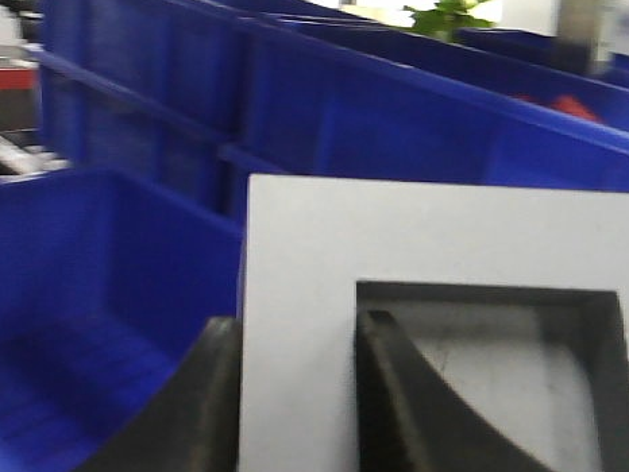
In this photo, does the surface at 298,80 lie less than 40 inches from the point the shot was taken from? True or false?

true

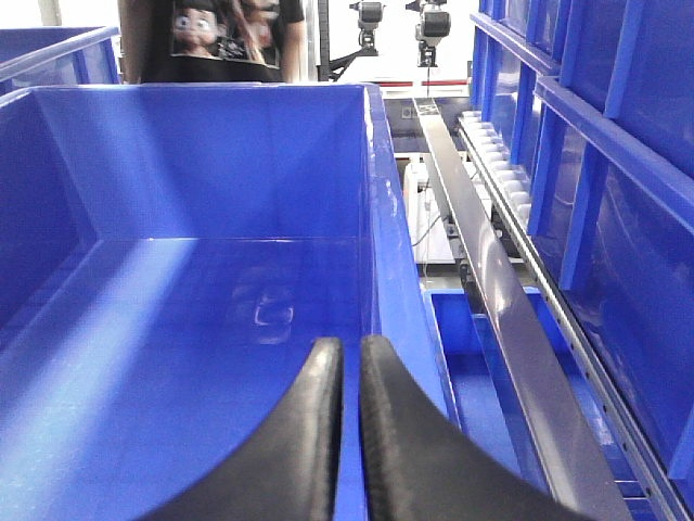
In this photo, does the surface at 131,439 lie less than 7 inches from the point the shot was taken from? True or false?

false

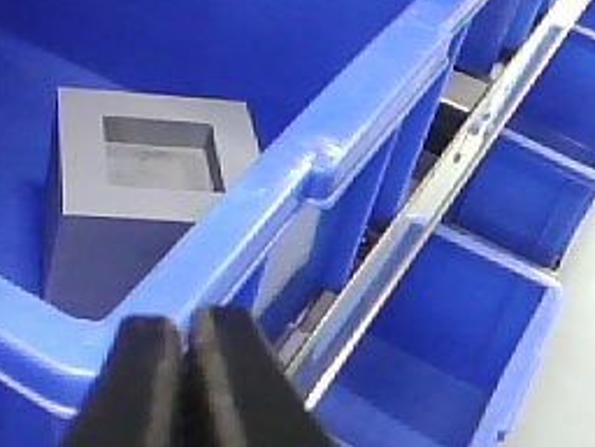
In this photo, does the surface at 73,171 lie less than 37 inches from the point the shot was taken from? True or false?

true

